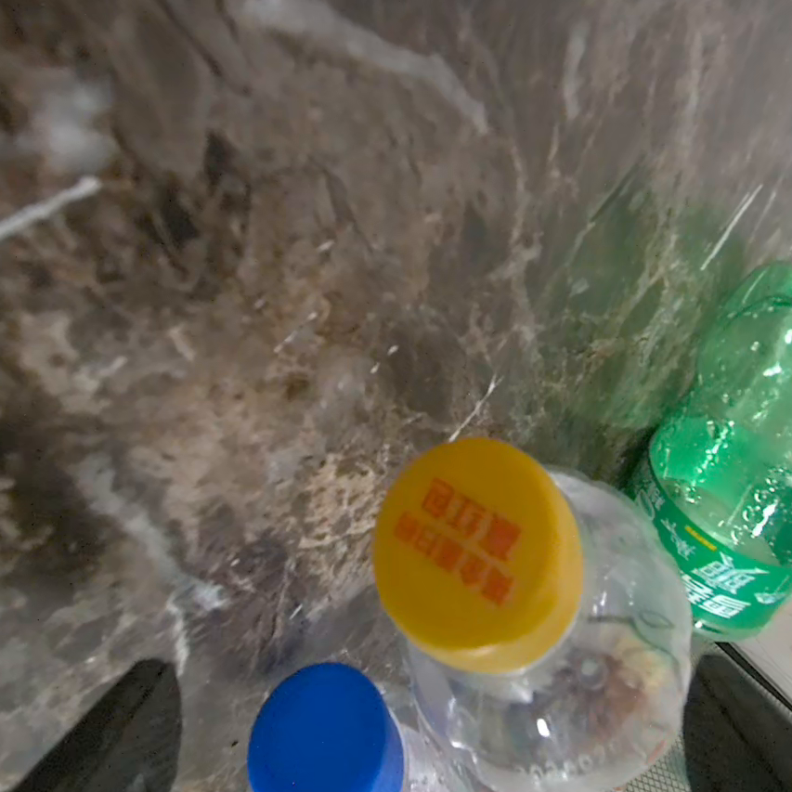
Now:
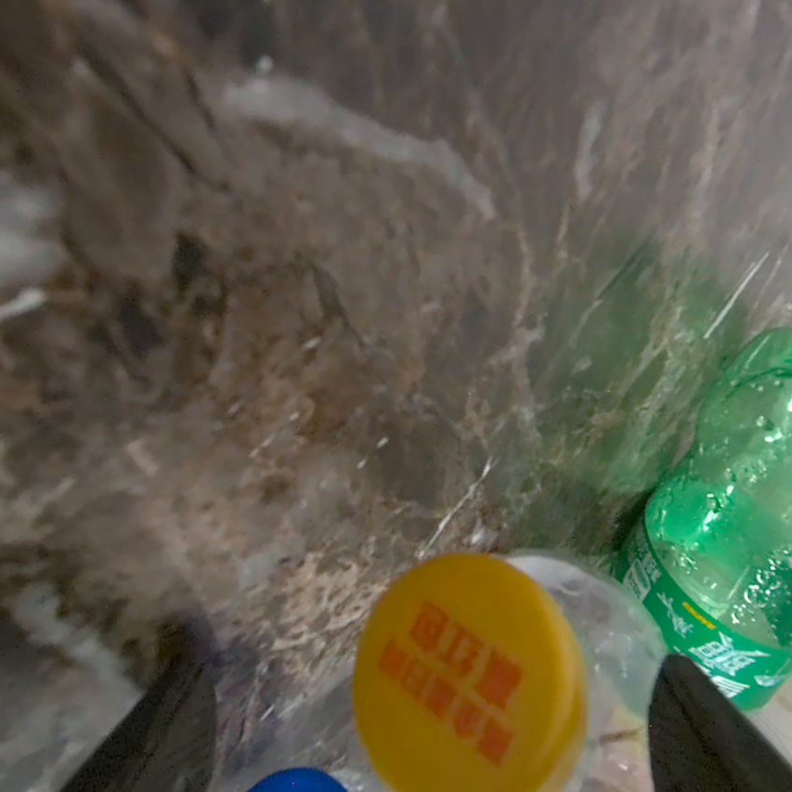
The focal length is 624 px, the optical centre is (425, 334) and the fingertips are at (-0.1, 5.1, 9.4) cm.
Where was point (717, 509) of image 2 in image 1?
[719, 444]
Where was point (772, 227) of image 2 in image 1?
[763, 159]
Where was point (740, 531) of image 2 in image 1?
[740, 460]
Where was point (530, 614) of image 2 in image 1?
[527, 482]
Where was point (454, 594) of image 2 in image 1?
[459, 471]
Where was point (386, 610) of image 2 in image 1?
[399, 489]
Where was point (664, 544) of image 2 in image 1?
[669, 480]
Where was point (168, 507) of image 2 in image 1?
[205, 393]
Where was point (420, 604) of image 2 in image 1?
[430, 481]
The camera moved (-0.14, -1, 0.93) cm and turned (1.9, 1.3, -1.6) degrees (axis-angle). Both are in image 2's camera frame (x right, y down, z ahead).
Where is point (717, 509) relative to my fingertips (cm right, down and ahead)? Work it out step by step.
Match in image 1: (719, 444)
Lens distortion: small, but non-square pixels can throw off triangulation
Depth by eye ≈ 17.7 cm
Right of the camera ≈ 8.3 cm
Down from the camera ≈ 4.6 cm
From the fingertips = (right, down, depth) - fingertips = (8.3, 4.6, 17.7) - (-0.1, 5.1, 9.4) = (8.4, -0.5, 8.3) cm
Would the fingertips close on that exact spot? no
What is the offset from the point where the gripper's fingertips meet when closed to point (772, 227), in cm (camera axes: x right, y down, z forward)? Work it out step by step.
Match in image 1: (763, 159)
Lens distortion: small, but non-square pixels can throw off triangulation
Depth by eye ≈ 15.5 cm
Right of the camera ≈ 8.6 cm
Down from the camera ≈ -2.5 cm
From the fingertips = (right, down, depth) - fingertips = (8.6, -2.5, 15.5) - (-0.1, 5.1, 9.4) = (8.7, -7.6, 6.1) cm
Would the fingertips close on that exact spot? no
